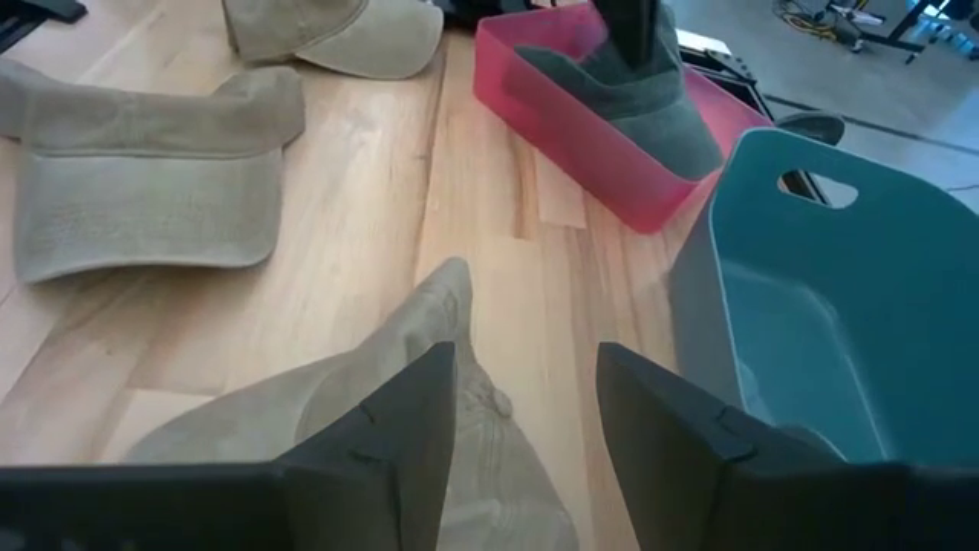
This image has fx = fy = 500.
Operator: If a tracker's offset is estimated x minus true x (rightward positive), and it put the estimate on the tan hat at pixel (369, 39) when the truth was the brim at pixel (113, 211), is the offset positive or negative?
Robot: positive
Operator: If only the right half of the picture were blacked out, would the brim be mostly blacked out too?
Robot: no
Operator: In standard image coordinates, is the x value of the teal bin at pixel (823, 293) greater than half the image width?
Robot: yes
